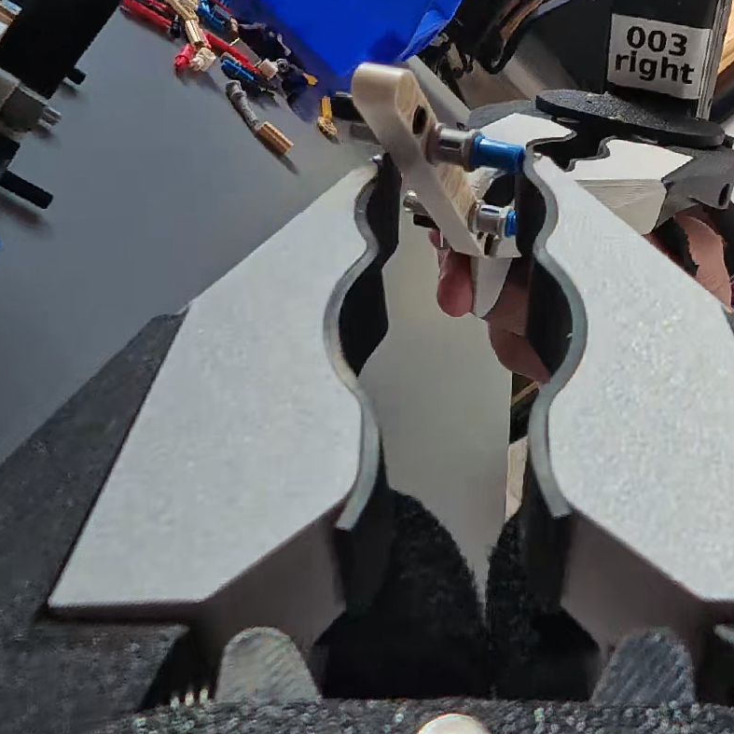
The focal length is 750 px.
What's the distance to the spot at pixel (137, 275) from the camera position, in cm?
approx. 23.5 cm
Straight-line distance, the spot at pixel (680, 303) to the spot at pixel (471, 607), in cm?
approx. 15.0 cm
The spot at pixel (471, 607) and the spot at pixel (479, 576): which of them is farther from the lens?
the spot at pixel (479, 576)
